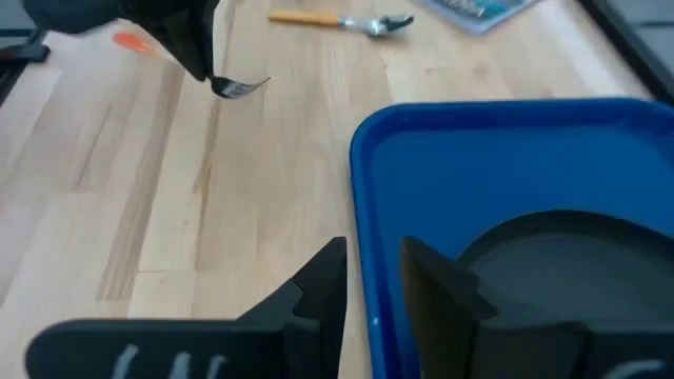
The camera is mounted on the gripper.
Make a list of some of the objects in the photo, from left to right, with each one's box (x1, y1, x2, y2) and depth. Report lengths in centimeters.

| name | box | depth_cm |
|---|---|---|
| spoon with wooden handle | [267, 11, 414, 37] | 42.6 |
| blue tray | [351, 99, 674, 379] | 32.2 |
| black plate | [457, 211, 674, 320] | 27.1 |

